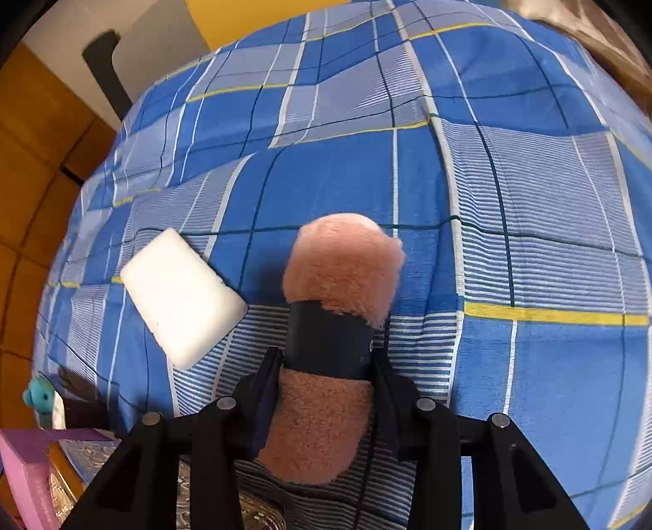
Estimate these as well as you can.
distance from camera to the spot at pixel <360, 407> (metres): 0.09
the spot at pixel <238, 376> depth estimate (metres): 0.13
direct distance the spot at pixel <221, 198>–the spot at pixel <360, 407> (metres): 0.19
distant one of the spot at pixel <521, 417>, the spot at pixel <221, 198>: spot at pixel <221, 198>
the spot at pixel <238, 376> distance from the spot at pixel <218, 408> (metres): 0.06
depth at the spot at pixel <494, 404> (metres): 0.09
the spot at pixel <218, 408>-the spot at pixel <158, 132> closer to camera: spot at pixel <218, 408>
